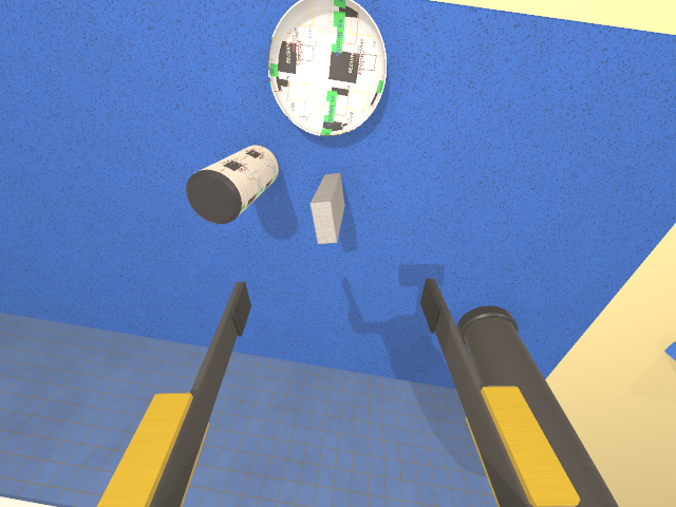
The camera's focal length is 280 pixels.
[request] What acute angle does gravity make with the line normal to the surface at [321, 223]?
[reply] 0 degrees
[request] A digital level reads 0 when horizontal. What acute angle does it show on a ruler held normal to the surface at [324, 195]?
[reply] 0 degrees
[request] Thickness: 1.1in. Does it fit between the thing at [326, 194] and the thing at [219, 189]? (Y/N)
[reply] Y
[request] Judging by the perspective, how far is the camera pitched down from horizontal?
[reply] 59 degrees
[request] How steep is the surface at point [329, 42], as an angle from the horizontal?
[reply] 0 degrees
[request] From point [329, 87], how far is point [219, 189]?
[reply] 6.9in
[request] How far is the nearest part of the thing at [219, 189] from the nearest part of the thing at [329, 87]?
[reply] 2.1in
